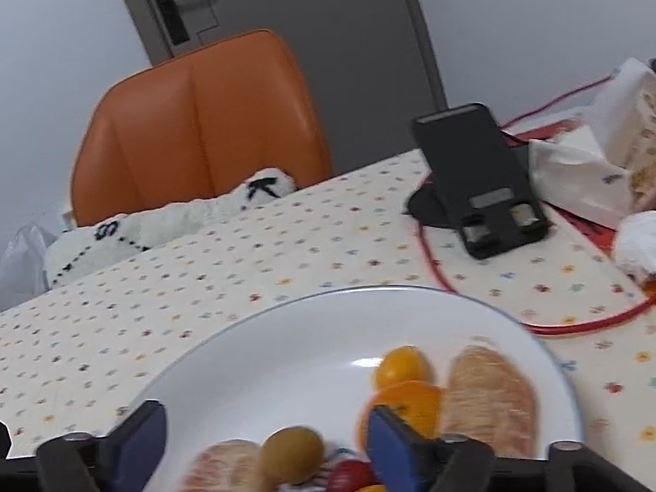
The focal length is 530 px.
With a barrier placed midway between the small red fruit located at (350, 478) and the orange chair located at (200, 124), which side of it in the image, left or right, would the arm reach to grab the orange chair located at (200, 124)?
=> left
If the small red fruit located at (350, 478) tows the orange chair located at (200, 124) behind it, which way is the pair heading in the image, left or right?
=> right
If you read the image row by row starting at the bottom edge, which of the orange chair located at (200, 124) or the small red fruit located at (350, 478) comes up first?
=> the small red fruit
